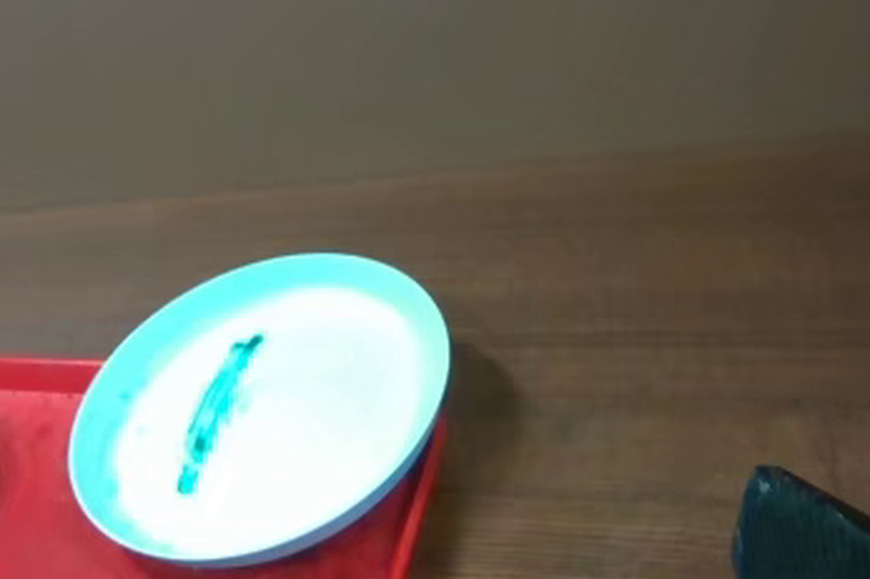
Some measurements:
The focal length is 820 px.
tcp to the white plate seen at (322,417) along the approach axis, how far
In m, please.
0.228
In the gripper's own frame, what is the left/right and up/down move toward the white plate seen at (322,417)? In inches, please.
0.5 to the left, then 6.8 down
